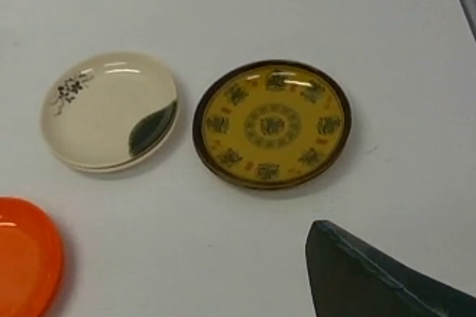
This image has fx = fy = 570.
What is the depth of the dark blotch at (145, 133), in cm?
59.6
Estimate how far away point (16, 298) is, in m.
0.514
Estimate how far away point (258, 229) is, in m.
0.508
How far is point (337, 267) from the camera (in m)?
0.122
